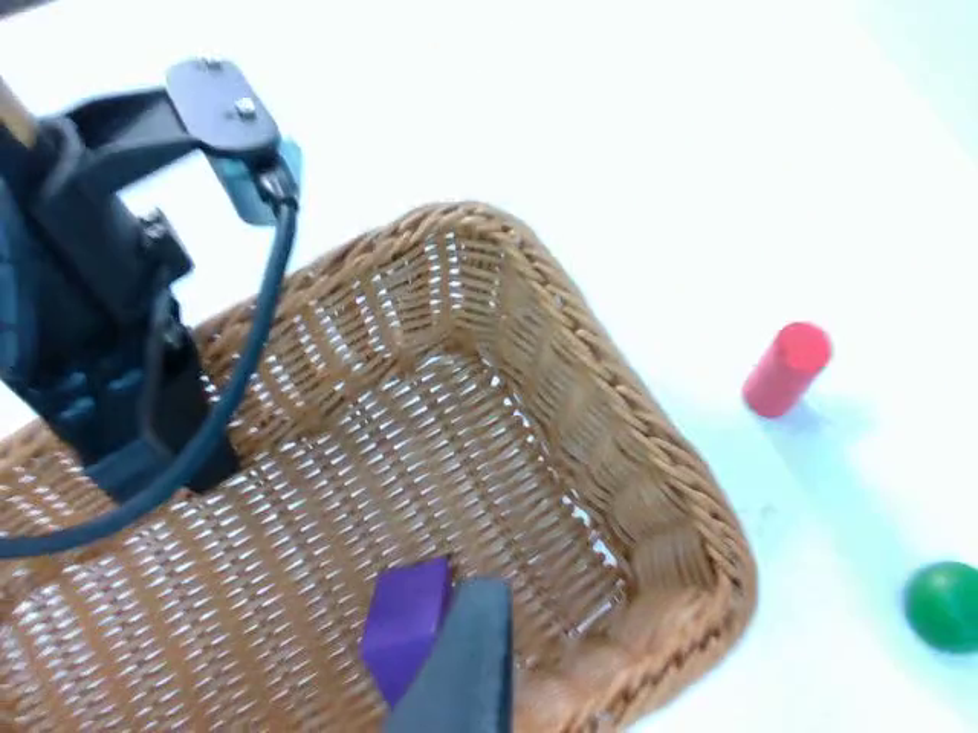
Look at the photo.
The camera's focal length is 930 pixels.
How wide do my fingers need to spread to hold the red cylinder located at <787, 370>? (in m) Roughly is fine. 0.03 m
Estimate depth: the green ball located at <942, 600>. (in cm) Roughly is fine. 45 cm
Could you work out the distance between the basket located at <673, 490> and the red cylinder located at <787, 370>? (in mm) 140 mm
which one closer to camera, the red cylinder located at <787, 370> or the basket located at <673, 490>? the basket
